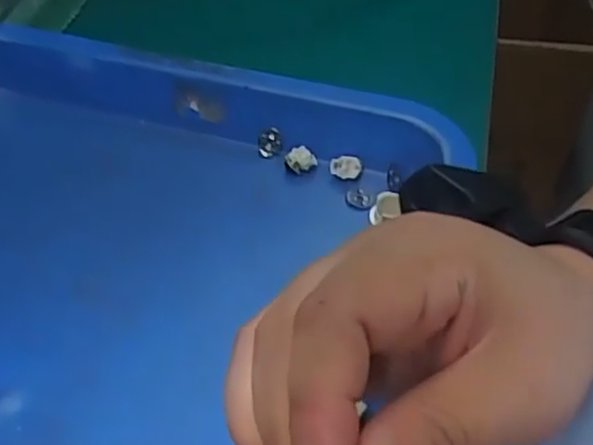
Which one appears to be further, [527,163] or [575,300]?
[527,163]

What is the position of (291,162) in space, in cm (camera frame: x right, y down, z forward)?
(-0.3, -3.4, 40.0)

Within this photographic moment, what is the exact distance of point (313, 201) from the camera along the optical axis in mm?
398

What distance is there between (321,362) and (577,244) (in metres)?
0.122

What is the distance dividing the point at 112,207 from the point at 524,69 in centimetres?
88.5

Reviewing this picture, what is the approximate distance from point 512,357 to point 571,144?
44.04 inches

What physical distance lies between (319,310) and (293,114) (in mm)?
257

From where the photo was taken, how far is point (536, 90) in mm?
1138

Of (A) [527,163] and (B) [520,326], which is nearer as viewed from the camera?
(B) [520,326]

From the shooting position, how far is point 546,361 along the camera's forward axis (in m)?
0.183

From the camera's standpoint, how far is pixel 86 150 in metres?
0.417

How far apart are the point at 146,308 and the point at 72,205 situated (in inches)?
3.19

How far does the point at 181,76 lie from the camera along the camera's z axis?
1.366 feet

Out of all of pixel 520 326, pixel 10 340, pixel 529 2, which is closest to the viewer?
pixel 520 326

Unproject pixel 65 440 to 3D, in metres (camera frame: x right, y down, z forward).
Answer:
(-0.097, 0.092, 0.299)

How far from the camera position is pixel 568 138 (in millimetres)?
1197

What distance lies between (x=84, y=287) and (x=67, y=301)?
0.039 ft

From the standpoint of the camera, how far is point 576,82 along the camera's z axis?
1.128 meters

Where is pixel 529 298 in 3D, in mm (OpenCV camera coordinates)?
(62, 20, 185)

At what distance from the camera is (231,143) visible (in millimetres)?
423

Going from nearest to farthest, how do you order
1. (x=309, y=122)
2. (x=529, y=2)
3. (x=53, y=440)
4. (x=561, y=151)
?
(x=53, y=440) < (x=309, y=122) < (x=561, y=151) < (x=529, y=2)

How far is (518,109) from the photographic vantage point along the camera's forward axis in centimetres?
117.0

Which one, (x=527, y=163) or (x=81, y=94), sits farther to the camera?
(x=527, y=163)
